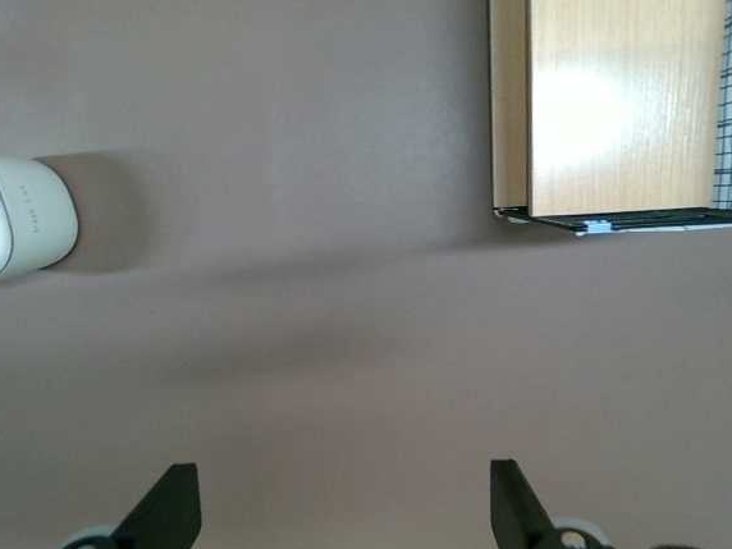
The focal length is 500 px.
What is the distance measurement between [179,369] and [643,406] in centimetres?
59.0

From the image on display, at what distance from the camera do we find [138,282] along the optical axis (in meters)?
0.606

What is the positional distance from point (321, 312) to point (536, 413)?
0.302m

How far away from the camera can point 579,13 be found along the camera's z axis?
391 millimetres

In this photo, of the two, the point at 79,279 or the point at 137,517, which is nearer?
the point at 137,517

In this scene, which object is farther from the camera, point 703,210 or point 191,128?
point 191,128

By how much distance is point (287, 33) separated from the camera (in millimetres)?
555

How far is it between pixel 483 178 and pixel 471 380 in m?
0.248

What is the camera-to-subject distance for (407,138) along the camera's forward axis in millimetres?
569

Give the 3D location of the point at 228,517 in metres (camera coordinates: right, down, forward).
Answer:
(-0.184, 0.326, 0.654)

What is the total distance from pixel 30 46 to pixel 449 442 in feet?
2.228

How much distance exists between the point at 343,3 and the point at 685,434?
0.672 meters

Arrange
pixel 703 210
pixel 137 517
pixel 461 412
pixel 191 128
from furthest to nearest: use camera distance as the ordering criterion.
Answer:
pixel 461 412 → pixel 191 128 → pixel 703 210 → pixel 137 517

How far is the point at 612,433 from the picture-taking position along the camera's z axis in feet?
2.026

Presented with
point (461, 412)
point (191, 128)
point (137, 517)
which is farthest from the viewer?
point (461, 412)

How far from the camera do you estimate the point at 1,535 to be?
66.9 cm

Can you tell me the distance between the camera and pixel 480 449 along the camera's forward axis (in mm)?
627

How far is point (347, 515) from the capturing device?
2.125 feet

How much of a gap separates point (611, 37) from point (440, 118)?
0.670 feet

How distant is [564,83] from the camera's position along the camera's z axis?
400 mm

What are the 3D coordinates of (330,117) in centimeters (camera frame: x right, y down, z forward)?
(-4.0, -17.9, 56.8)

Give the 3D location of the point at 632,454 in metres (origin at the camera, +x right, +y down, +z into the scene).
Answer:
(0.348, 0.235, 0.621)

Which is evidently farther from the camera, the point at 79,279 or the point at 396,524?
the point at 396,524
